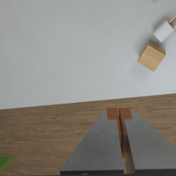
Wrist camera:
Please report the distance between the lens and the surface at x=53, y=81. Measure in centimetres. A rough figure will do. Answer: 51 centimetres
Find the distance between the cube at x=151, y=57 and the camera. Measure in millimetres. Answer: 333 millimetres
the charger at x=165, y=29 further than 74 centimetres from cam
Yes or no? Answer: No
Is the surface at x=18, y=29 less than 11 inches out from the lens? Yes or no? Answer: No
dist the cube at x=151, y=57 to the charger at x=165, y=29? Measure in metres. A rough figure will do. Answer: 0.06 metres
